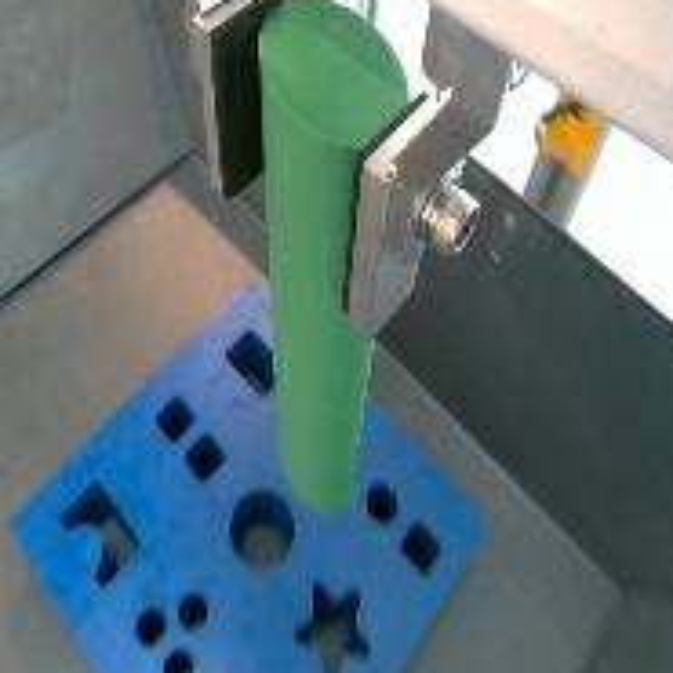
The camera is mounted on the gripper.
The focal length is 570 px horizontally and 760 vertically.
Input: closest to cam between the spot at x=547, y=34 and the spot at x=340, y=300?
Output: Closer: the spot at x=547, y=34
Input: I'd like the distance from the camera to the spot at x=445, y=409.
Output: 19.1 inches, roughly.
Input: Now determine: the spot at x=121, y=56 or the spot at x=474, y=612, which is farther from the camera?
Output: The spot at x=121, y=56 sits farther back.
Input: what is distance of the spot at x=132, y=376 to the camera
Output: The camera is 18.4 inches from the spot at x=132, y=376.
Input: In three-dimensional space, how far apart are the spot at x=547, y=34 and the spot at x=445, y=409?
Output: 16.6 inches
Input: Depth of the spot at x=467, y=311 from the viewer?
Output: Looks like 17.6 inches.
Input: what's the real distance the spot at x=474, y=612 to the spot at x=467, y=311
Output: Estimated: 6.5 inches.
